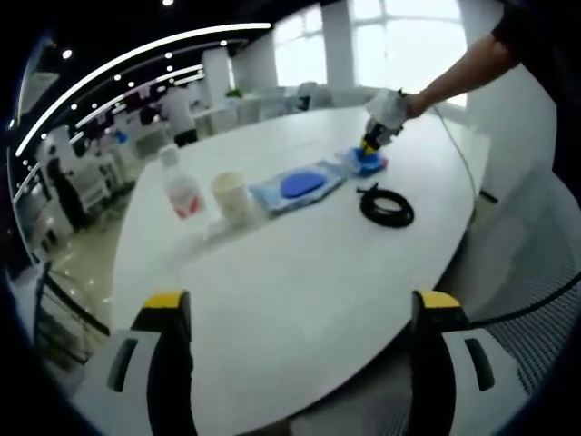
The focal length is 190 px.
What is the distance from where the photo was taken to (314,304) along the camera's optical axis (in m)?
0.222

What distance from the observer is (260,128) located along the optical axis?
3.144ft

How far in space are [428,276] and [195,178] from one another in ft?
2.096

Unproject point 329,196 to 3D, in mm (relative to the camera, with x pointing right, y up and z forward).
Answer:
(65, 36, 402)

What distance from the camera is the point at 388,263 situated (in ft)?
0.839

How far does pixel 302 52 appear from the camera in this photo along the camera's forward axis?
113.71 inches

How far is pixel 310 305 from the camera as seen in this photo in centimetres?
22.1

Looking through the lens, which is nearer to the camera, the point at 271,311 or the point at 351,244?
the point at 271,311

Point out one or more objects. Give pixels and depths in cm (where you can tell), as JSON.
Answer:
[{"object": "wipes pack", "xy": [300, 184], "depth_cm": 42.4}, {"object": "tissue pack", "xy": [367, 163], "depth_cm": 45.7}, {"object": "oval table", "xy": [300, 272], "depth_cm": 26.2}, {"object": "clear bottle", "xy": [182, 186]}, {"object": "cable", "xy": [387, 205]}]

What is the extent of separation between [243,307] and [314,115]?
119.2 cm

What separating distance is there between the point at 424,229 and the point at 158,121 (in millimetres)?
2602

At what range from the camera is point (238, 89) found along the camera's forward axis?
2.936 m

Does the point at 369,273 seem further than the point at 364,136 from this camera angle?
No

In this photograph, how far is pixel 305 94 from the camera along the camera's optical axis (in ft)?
8.390

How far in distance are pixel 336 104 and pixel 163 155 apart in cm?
220.4

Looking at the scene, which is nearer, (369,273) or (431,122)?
(369,273)

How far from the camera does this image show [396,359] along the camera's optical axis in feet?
0.499

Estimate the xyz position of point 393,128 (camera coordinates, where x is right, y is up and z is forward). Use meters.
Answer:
(0.198, 0.178, 0.339)
